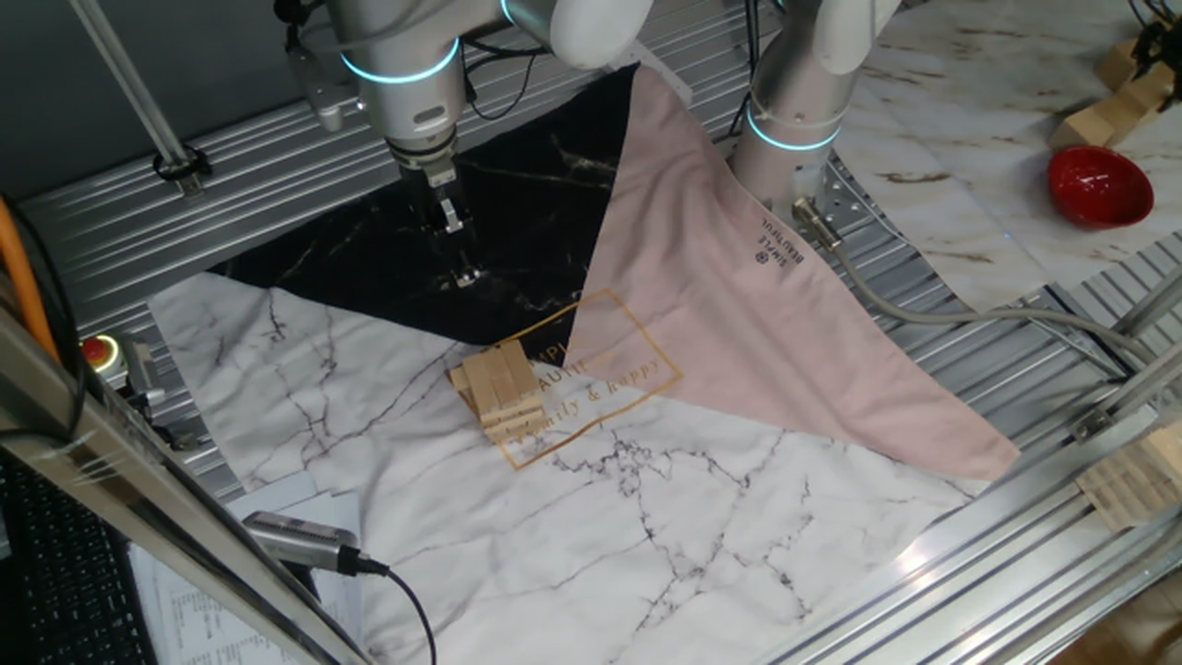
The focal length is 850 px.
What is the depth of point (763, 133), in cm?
111.1
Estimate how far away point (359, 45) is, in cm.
67.9
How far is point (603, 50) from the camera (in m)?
0.675
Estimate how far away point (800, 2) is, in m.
0.931
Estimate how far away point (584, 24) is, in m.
0.642
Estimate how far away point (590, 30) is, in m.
0.648
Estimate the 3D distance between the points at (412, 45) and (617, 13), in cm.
16.6
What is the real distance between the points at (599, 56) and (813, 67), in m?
0.411
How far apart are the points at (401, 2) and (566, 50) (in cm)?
12.9
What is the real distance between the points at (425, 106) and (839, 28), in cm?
47.0
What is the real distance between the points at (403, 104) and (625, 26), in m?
0.202
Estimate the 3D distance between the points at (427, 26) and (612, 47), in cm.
14.8
